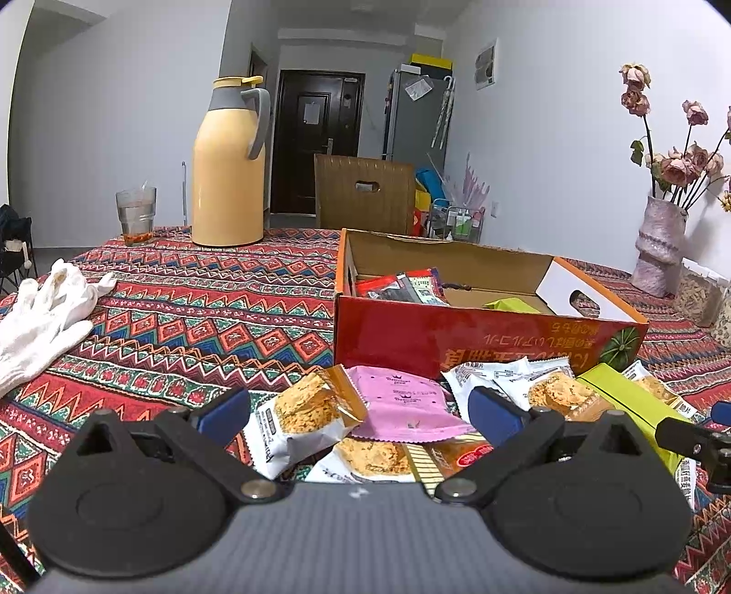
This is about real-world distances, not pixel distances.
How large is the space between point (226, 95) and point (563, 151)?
1.36 meters

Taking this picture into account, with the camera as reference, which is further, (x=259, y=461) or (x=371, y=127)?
(x=371, y=127)

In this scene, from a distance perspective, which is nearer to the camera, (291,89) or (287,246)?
(287,246)

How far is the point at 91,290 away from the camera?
29.4 centimetres

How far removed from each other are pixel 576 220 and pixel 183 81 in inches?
113.13

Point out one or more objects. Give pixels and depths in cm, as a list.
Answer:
- walls (114, 114): 205.1 cm

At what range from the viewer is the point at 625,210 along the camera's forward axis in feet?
2.80

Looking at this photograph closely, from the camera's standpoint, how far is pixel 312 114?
4205 millimetres

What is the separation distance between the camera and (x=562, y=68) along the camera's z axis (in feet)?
3.50

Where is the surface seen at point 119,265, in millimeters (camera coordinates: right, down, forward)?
(-386, -64, 445)

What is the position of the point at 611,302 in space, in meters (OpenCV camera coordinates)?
(0.300, -0.004, 0.328)

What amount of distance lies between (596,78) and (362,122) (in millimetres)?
3866

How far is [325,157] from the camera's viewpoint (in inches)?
44.68

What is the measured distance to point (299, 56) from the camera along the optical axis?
3744 millimetres

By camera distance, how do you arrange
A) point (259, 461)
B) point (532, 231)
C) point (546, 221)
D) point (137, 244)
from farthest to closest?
point (532, 231) → point (546, 221) → point (137, 244) → point (259, 461)

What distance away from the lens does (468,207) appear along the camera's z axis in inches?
91.17

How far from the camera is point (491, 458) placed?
0.07 metres
